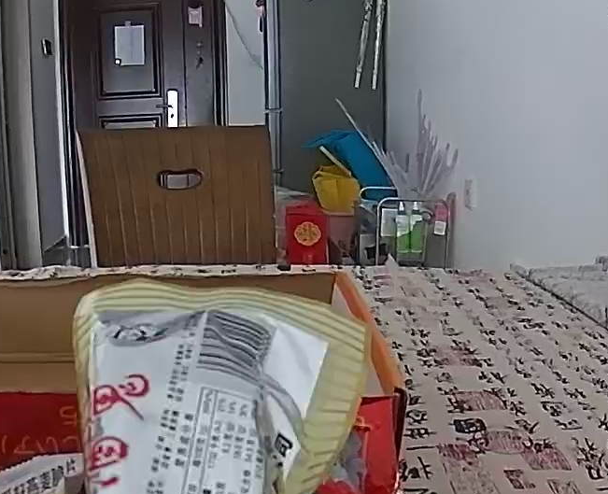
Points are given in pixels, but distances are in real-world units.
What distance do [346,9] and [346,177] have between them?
0.885m

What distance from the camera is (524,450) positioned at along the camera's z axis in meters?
0.387

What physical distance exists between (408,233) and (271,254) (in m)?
0.836

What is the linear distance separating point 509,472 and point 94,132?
1.157 metres

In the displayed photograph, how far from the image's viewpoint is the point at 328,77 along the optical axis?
127.07 inches

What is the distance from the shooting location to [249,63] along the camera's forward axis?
15.888 ft

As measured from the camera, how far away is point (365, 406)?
270mm

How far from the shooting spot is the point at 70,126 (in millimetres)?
4780

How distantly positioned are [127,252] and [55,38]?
12.533ft

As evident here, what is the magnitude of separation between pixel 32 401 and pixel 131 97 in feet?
15.743

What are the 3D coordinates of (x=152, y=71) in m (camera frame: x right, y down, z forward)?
(-1.027, -1.278, 4.789)

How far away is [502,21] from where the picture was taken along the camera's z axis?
179.1 centimetres

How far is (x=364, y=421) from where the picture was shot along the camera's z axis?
0.263 meters

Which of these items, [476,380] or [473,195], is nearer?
[476,380]

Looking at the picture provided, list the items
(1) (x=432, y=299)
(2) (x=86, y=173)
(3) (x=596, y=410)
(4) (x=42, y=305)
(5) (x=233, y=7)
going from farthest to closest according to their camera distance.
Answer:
(5) (x=233, y=7), (2) (x=86, y=173), (1) (x=432, y=299), (4) (x=42, y=305), (3) (x=596, y=410)

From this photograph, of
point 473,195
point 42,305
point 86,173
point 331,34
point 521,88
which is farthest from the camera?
point 331,34

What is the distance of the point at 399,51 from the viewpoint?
2.962 meters

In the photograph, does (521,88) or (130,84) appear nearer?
(521,88)

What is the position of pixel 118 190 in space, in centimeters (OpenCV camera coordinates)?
(-35.7, -11.7, 132.8)

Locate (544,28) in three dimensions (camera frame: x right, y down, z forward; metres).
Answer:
(0.580, -0.535, 1.536)

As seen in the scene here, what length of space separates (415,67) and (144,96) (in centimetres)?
263.8

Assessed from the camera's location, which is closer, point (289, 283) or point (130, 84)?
point (289, 283)

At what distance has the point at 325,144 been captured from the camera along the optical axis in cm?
302.1
